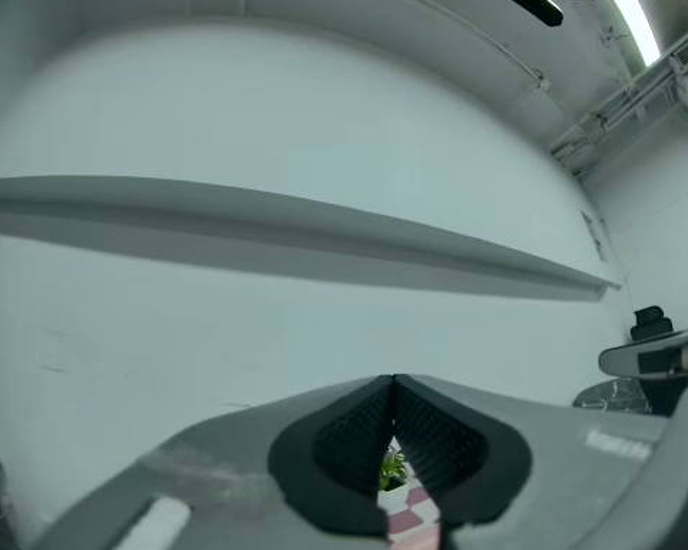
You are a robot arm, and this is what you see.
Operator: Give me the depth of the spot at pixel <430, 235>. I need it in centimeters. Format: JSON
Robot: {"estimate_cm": 65.0}
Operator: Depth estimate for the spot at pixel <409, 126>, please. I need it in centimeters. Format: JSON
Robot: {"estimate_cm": 75.6}
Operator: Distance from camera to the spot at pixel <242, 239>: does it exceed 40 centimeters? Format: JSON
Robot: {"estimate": true}
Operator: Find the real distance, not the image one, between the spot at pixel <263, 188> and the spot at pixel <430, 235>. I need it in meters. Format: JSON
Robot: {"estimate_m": 0.508}
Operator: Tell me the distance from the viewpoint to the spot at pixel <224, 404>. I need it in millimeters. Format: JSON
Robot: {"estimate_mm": 464}
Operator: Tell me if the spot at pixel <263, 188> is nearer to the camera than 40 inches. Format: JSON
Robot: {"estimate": true}
